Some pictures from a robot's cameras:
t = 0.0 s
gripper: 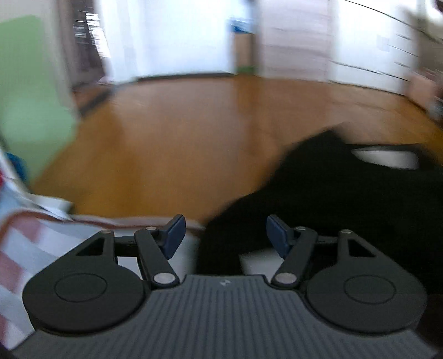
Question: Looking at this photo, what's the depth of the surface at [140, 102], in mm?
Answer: About 839 mm.

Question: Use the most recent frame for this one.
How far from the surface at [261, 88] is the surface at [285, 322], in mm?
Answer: About 900 mm.

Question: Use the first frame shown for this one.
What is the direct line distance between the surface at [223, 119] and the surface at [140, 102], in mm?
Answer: About 460 mm.

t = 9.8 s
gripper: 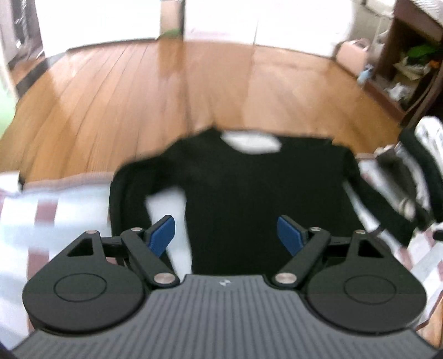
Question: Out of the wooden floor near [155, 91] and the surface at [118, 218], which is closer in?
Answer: The surface at [118, 218].

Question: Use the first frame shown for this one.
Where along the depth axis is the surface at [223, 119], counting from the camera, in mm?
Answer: About 620 mm.

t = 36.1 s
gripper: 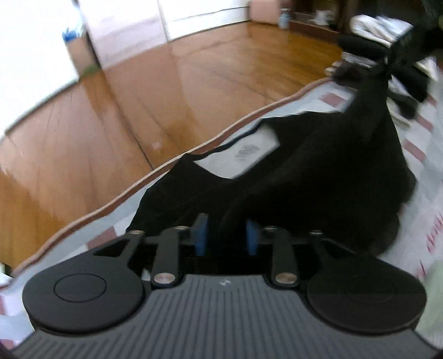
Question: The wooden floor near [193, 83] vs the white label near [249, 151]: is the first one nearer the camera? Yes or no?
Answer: No.

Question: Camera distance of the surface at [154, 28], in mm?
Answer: About 962 mm.

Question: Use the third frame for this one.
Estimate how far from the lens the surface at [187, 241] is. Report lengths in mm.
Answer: About 89 mm.

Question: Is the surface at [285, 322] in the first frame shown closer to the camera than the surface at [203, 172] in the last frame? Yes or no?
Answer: Yes.

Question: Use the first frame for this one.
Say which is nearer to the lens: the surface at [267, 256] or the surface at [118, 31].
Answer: The surface at [267, 256].

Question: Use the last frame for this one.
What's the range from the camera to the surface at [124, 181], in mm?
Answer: About 393 mm.

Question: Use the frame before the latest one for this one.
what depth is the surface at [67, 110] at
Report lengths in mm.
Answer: About 546 mm.

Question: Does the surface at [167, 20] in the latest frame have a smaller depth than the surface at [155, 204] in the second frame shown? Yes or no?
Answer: No.

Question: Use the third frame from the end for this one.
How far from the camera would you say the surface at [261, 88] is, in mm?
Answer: About 835 mm.

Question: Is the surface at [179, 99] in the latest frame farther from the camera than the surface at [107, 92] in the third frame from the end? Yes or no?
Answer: No.

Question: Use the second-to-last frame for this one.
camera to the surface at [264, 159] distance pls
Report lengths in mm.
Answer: About 470 mm.

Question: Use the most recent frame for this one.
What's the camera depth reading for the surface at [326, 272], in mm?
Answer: About 61 mm.

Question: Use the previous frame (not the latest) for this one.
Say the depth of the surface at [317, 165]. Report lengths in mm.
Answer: About 466 mm.

